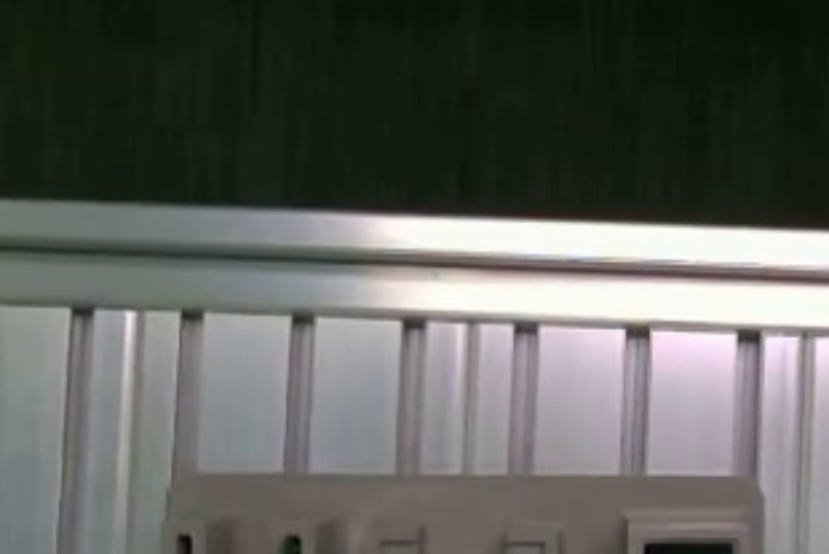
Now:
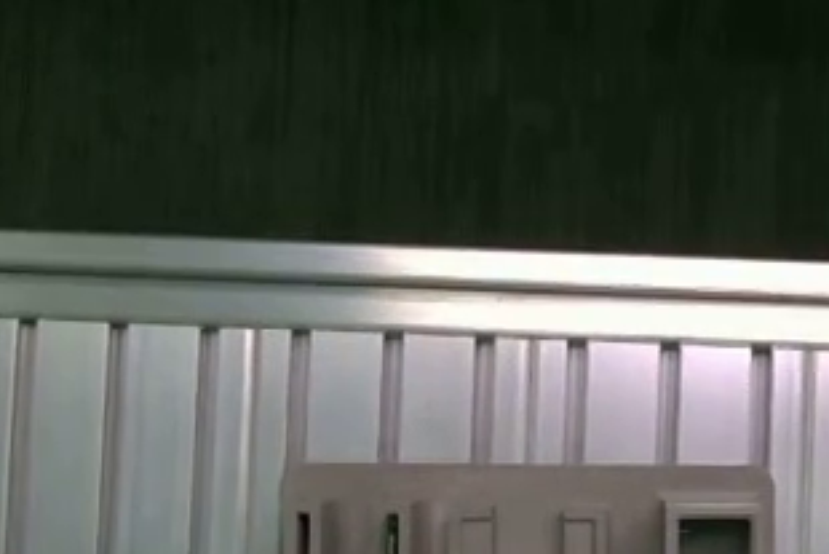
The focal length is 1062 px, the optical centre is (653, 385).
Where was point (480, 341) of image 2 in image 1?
[408, 325]
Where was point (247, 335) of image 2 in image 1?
[127, 319]
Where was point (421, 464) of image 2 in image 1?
[336, 475]
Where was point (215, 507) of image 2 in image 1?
[87, 526]
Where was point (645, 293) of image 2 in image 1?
[611, 268]
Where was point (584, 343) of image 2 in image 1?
[534, 329]
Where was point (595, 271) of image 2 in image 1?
[546, 242]
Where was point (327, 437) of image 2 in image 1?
[223, 443]
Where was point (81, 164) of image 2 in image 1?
[34, 150]
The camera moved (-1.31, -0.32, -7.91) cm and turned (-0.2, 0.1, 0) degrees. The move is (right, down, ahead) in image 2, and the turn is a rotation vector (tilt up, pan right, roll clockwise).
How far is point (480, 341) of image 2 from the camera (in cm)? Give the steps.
In image 1: (408, 325)
Lens distortion: small
With the camera's turn undone = (408, 325) rotated by (0.2, -0.1, 0) degrees = (406, 321)
Shift in x = 406 − 480 = -74 px
Pixels from centre = 406 − 653 = -247 px
Depth = (focal length × move right − pixels from centre × move ahead) / shift = (1062 × (-1.31) − (-247) × (-7.91)) / (-74) = (-1391.22 − 1953.77) / (-74) = -3344.99 / (-74) = 45.2 cm
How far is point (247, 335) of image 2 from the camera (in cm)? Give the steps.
In image 1: (127, 319)
Lens distortion: small
With the camera's turn undone = (127, 319) rotated by (0.2, -0.1, 0) degrees = (125, 315)
Shift in x = 125 − 247 = -122 px
Pixels from centre = 125 − 653 = -528 px
Depth = (focal length × move right − pixels from centre × move ahead) / shift = (1062 × (-1.31) − (-528) × (-7.91)) / (-122) = (-1391.22 − 4176.48) / (-122) = -5567.7 / (-122) = 45.6 cm
